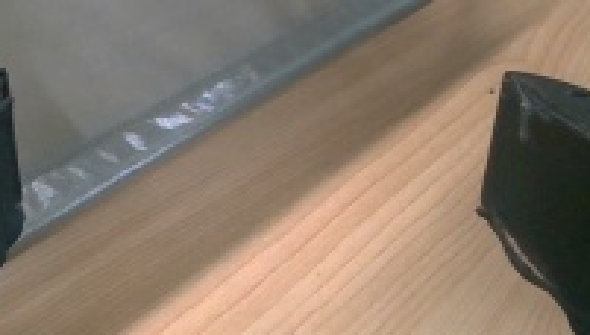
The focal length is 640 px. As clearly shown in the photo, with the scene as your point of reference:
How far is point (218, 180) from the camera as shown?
0.318m

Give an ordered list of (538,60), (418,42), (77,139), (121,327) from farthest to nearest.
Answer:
(538,60)
(418,42)
(77,139)
(121,327)

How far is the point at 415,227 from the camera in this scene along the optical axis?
355mm

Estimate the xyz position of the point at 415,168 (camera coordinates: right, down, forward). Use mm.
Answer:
(66, 0, 374)

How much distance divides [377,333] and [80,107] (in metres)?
0.180

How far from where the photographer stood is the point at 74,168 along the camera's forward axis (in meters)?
0.285

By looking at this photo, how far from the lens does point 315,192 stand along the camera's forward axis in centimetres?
33.9

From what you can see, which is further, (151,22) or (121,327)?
(151,22)

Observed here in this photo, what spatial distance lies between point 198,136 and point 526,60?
25.7 cm

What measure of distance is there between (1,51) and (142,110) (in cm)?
7.5

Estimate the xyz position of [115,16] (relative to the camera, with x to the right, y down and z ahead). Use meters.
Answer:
(-0.097, -0.082, 0.331)

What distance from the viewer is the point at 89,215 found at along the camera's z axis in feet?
0.926

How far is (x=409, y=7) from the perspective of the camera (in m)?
0.427

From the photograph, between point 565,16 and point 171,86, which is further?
point 565,16

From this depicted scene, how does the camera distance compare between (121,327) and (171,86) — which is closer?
(121,327)

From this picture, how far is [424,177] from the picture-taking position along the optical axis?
374 millimetres

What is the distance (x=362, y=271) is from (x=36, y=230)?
15.9 cm

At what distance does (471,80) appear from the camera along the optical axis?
426 mm

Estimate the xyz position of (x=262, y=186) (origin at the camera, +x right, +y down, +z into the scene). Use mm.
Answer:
(-17, 9, 327)

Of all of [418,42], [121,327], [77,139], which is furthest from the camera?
[418,42]

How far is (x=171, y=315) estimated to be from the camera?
27.9 centimetres

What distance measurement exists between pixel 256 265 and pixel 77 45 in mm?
143

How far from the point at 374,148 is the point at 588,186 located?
0.281 meters
